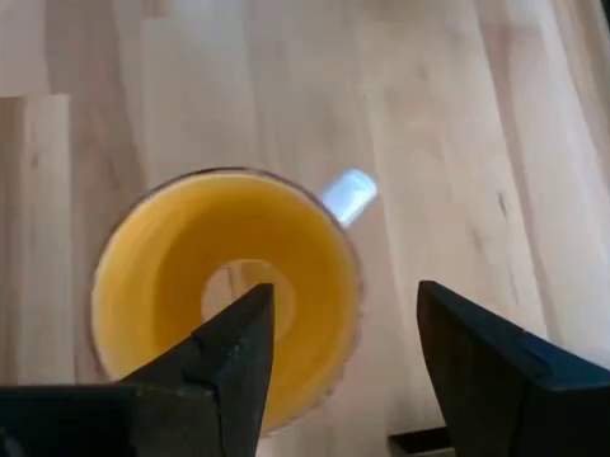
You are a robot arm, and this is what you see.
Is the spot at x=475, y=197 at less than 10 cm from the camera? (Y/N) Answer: N
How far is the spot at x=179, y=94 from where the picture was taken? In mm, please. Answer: Approx. 250 mm
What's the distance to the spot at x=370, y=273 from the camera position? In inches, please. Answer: Approx. 9.4 in
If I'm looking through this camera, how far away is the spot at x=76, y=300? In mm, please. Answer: Approx. 223 mm
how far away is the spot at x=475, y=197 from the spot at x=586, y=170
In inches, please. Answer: Approx. 3.1 in
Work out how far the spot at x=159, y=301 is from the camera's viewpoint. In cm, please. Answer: Approx. 14.7 cm
